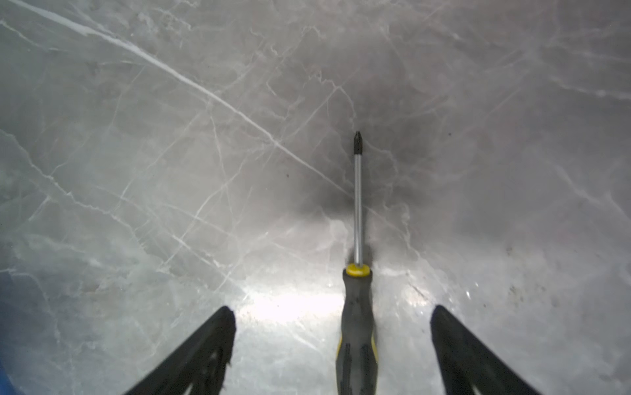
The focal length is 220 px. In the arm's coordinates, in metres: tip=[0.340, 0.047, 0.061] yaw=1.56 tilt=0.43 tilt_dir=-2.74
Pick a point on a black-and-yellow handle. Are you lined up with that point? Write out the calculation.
Black-and-yellow handle: at (357, 325)
Spot straight below the gripper: (340, 268)
Error right in the image ≈ 0.011 m
Error up in the image ≈ -0.023 m
Image right, in the arm's axes = (cos(yaw), sin(yaw)) = (cos(1.56), sin(1.56)) = (0.011, 1.000)
Image up, in the arm's axes = (-sin(yaw), cos(yaw)) = (-1.000, 0.011)
Move = error right · image right + error up · image up = 0.011 · (0.011, 1.000) + (-0.023) · (-1.000, 0.011) = (0.023, 0.011) m
Target = tip + move = (0.340, 0.047) + (0.023, 0.011) = (0.363, 0.058) m
Length of the move = √(0.023² + 0.011²) = 0.025 m
Lined up (within 0.02 m)? 0.025 ≥ 0.02, so no
